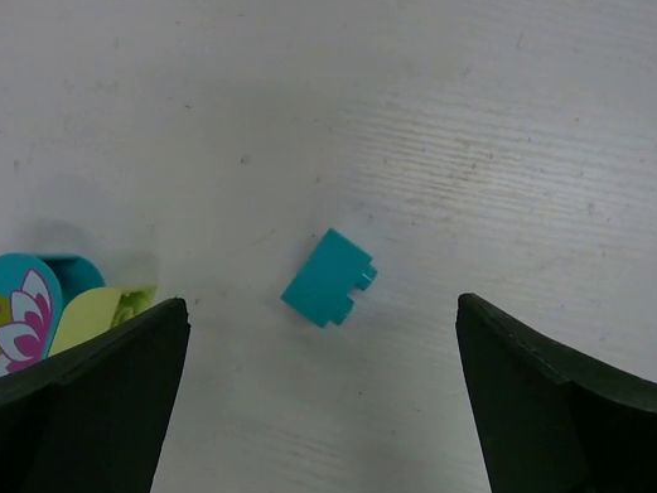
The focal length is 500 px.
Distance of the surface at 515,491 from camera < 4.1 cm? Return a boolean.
false
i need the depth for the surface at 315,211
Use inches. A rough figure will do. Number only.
8
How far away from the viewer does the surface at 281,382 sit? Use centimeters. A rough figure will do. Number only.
21
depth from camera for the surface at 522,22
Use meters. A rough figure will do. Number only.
0.20
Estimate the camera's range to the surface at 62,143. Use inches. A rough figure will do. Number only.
9
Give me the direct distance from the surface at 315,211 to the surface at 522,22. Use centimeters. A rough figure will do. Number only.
12
